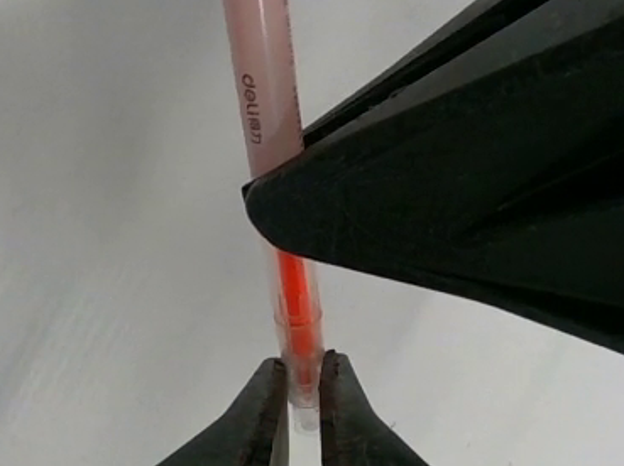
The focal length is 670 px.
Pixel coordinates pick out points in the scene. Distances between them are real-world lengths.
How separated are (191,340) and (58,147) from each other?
0.311ft

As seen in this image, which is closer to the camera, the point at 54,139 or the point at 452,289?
the point at 452,289

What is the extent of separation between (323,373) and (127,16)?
166 mm

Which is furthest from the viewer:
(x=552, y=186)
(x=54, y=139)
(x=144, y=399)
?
(x=144, y=399)

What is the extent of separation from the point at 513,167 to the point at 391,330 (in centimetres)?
25.2

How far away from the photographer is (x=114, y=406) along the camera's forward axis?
0.888 ft

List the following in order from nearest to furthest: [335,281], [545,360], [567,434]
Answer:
[335,281] → [545,360] → [567,434]

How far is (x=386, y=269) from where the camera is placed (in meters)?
0.114

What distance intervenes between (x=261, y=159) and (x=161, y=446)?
0.681 feet

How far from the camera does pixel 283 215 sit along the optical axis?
0.114m

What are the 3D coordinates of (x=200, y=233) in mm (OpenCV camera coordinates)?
(-45, 1, 273)

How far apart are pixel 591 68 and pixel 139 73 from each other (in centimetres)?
19.5

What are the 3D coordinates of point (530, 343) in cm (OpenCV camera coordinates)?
(13.4, 6.8, 40.2)

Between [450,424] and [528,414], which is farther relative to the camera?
[528,414]

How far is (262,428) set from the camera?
98 mm

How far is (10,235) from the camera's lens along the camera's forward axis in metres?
0.236

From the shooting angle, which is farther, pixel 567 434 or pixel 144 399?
pixel 567 434

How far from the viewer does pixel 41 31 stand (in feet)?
0.746

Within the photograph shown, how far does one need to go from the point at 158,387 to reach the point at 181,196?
81mm

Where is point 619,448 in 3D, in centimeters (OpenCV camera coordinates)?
(23.7, 16.5, 49.4)

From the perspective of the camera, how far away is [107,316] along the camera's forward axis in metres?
0.260

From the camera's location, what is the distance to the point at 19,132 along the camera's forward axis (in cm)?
23.1

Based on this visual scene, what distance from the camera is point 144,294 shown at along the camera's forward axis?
0.874 ft
